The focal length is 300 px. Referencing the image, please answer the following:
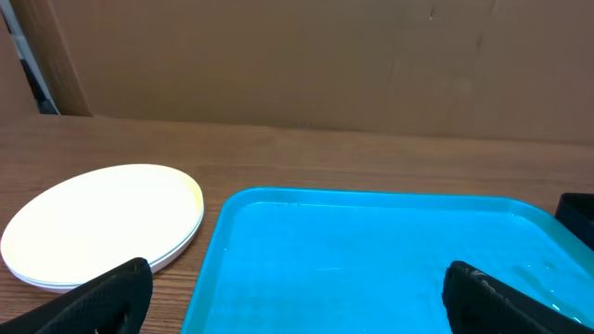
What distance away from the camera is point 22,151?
1.544 feet

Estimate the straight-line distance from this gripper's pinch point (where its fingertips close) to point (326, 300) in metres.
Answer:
0.198

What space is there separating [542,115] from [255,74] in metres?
0.576

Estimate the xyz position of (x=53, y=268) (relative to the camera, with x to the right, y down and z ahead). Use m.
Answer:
(-0.232, 0.095, 0.281)

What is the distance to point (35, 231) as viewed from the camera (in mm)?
313

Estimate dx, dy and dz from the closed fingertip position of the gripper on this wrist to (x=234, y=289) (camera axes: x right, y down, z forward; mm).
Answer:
(-59, 79, 181)

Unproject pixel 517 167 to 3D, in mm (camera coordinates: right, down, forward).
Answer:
(382, -1, 523)

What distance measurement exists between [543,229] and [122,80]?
2.416 feet

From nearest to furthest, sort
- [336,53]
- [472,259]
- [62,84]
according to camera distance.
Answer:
1. [472,259]
2. [336,53]
3. [62,84]

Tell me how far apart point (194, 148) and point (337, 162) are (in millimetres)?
242

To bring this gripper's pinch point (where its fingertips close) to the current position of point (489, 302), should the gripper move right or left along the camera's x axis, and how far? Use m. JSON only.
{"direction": "right", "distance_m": 0.048}

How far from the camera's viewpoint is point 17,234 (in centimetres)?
29.9

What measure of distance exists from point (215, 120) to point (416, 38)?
411mm

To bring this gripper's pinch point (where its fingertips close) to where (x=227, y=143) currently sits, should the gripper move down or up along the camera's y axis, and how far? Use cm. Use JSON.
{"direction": "up", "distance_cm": 7.7}

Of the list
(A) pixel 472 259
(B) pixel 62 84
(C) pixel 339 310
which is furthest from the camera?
(B) pixel 62 84

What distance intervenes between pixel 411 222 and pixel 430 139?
0.287m

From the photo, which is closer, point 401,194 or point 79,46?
point 401,194

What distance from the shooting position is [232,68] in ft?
1.854

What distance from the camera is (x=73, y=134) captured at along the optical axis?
52.7 cm

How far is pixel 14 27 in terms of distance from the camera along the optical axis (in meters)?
0.560

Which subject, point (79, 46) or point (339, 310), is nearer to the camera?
point (339, 310)

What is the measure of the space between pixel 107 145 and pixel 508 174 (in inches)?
26.55

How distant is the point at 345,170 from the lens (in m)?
0.479

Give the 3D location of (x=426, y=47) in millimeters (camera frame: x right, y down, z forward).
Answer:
(224, -212, 528)

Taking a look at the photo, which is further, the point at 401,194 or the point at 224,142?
the point at 224,142

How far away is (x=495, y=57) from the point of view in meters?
0.536

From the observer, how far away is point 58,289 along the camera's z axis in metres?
0.251
